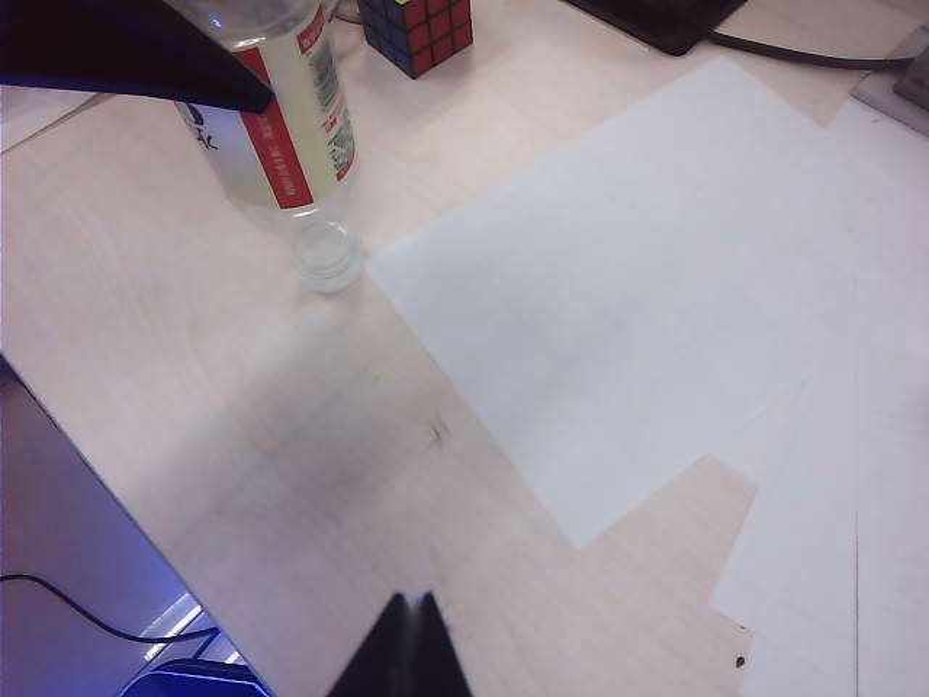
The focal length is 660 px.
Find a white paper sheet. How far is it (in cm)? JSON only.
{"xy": [617, 305], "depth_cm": 38.0}
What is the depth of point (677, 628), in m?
0.299
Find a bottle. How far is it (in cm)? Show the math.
Pixel: (282, 160)
Edges: (203, 150), (353, 137)
Span in the image = √((353 - 203)² + (150 - 137)²) = 151 px
True span ≈ 5.9 cm
Distance from the camera = focal length · true span / span in the image = 660 · 5.9 / 151 = 25.8 cm
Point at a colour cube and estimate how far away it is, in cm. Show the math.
Pixel: (417, 32)
Edges: (366, 39), (472, 39)
Span in the image = 472 - 366 = 106 px
True span ≈ 7.8 cm
Distance from the camera = focal length · true span / span in the image = 660 · 7.8 / 106 = 48.6 cm
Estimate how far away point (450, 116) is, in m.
0.458
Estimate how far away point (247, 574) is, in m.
0.321
